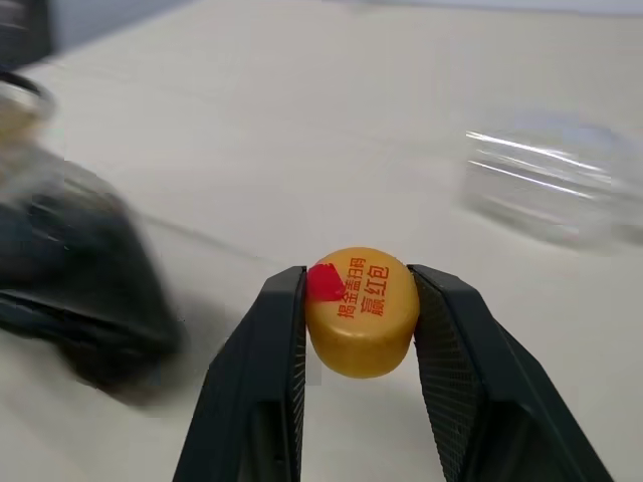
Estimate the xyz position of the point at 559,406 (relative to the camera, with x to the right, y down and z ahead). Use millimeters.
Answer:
(37, 25, 60)

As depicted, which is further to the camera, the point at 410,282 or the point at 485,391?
the point at 410,282

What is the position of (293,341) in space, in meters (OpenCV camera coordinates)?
(-0.004, 0.017, 0.067)

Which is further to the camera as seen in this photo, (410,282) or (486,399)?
(410,282)

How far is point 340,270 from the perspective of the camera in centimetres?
9.2

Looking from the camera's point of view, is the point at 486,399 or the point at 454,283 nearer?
the point at 486,399

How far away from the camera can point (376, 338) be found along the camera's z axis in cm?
8.0

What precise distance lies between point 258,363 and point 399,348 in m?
0.034

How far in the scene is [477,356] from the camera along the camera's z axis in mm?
63

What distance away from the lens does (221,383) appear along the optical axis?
62 millimetres

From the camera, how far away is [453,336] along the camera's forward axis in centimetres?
6.9

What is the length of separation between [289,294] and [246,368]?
0.74 inches

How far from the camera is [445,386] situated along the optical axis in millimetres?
71

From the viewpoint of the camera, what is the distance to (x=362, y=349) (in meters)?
0.081

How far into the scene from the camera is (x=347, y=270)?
9.2 centimetres

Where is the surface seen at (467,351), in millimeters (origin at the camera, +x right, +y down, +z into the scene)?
(25, 19, 65)

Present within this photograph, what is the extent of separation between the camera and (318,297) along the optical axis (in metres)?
0.087

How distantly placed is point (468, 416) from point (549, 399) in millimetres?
12

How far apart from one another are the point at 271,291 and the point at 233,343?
14 mm

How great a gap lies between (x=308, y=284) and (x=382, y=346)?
0.069ft
